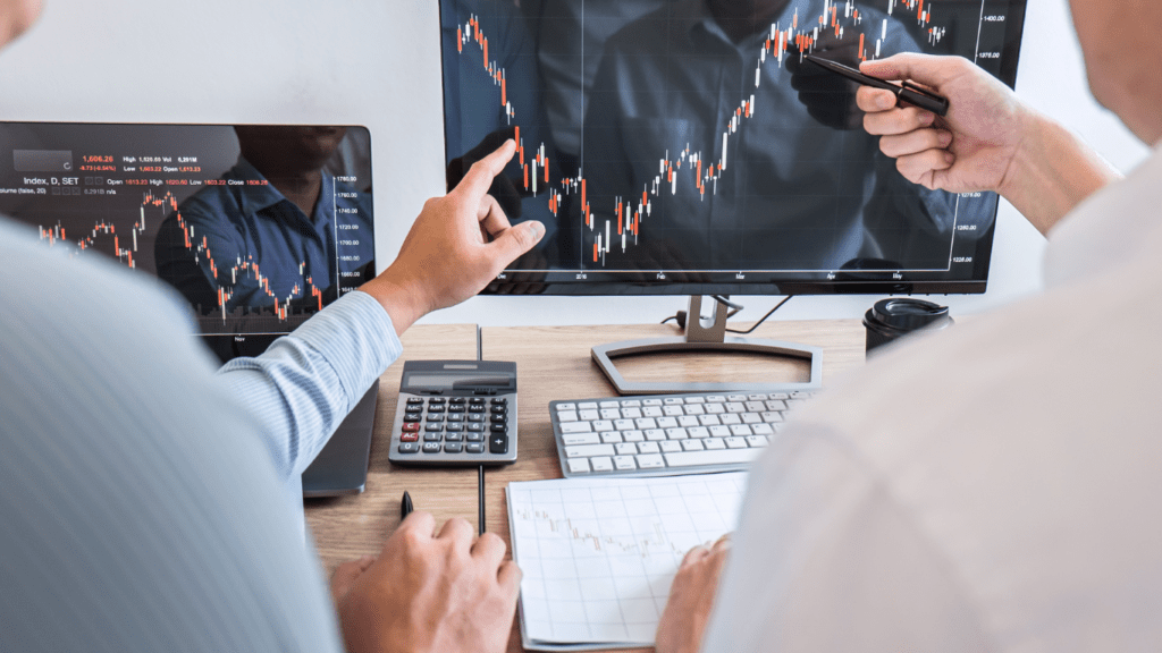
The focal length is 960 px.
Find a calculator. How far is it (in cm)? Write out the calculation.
Pixel: (455, 414)
Opposite edges: (392, 427), (515, 401)
Size in the image = sqrt((515 - 392)^2 + (427 - 401)^2) = 126 px
Actual size: about 12.1 cm
Depth = focal length * actual size / size in the image = 960 * 12.1 / 126 = 92.2 cm
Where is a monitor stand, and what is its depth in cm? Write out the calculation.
Pixel: (705, 341)
Opposite edges: (592, 356), (821, 356)
Size in the image = 821 - 592 = 229 px
Actual size: about 26.8 cm
Depth = focal length * actual size / size in the image = 960 * 26.8 / 229 = 112.3 cm
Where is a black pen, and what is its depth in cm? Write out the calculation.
Pixel: (877, 83)
Opposite edges: (803, 57), (948, 107)
Size in the image = sqrt((948 - 803)^2 + (107 - 57)^2) = 153 px
Actual size: about 14.7 cm
Depth = focal length * actual size / size in the image = 960 * 14.7 / 153 = 92.2 cm
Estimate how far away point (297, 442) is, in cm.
71.1
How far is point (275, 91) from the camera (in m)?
1.222
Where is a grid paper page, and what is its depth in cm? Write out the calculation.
Pixel: (611, 551)
Opposite edges: (522, 598), (744, 478)
Size in the image = sqrt((744 - 522)^2 + (598 - 478)^2) = 252 px
Actual size: about 19.6 cm
Depth = focal length * actual size / size in the image = 960 * 19.6 / 252 = 74.7 cm
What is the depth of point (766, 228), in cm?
100.7
